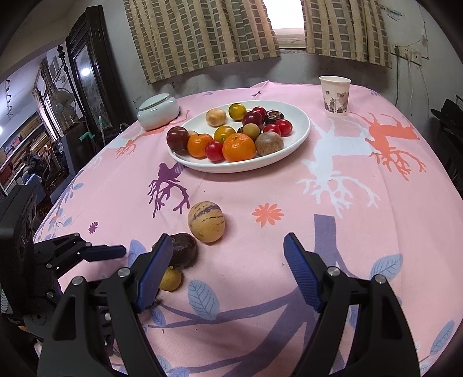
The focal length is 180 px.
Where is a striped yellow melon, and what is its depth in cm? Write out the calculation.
Pixel: (206, 220)
Opposite edges: (197, 203), (216, 240)
Size in the image = sqrt((216 - 197)**2 + (240 - 203)**2) = 42 px
True size ~ 4.1 cm
Depth = focal length * true size / size in the image = 180 * 4.1 / 42 = 17.6 cm
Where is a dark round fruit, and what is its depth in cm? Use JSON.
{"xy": [177, 136], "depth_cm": 26.9}
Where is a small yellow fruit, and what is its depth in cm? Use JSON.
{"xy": [171, 280], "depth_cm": 13.9}
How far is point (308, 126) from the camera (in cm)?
24.4
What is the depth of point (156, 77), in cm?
100.9
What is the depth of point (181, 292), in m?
0.147
